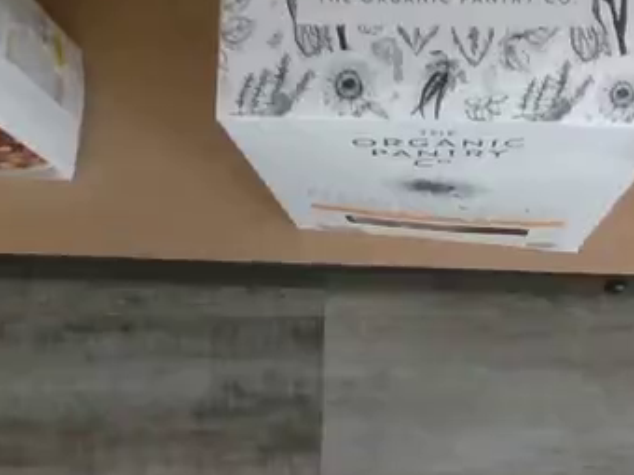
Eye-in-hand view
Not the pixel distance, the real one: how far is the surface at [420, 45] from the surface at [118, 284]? 0.303 m
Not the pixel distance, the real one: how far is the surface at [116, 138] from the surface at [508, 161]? 0.220 m
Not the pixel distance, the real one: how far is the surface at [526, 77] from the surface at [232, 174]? 0.217 m
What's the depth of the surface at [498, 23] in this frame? 0.289 m
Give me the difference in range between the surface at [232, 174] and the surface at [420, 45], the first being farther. 0.193 m
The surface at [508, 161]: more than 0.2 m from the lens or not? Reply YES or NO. YES
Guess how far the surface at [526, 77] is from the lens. 0.289 m
